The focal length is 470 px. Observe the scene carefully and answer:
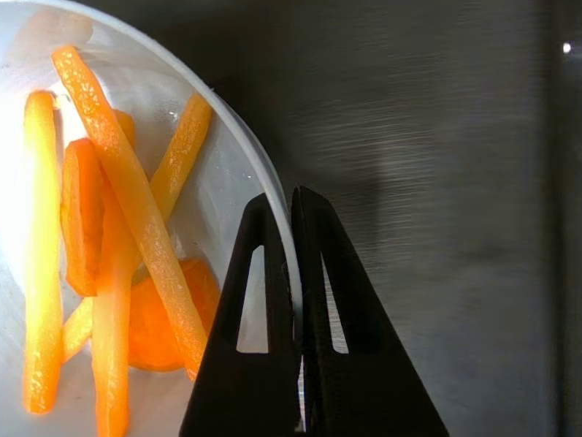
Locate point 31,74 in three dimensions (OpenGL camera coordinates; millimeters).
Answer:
(-77, 43, -134)

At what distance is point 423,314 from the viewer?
0.633ft

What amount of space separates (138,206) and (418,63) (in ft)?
0.377

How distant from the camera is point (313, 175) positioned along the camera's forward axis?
0.184 metres

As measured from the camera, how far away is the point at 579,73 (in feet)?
0.593

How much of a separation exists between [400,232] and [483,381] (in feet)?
0.234

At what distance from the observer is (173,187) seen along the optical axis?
5.49 inches

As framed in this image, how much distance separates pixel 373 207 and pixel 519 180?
0.181 ft

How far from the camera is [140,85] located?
145 millimetres

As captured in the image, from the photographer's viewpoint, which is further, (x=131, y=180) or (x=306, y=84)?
(x=306, y=84)

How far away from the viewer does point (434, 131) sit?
18.1cm

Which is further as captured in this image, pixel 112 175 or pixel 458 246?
pixel 458 246

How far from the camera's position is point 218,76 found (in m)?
0.178

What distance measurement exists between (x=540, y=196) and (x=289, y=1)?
0.120 m

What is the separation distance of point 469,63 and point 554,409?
144mm

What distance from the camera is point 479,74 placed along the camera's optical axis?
0.583 ft

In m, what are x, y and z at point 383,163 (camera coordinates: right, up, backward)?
(0.034, 0.021, -0.183)

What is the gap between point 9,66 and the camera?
5.06 inches

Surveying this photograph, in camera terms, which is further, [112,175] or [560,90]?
[560,90]

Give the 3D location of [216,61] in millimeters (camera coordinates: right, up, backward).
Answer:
(-29, 60, -177)

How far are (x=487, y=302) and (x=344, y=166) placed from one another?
7.8 centimetres
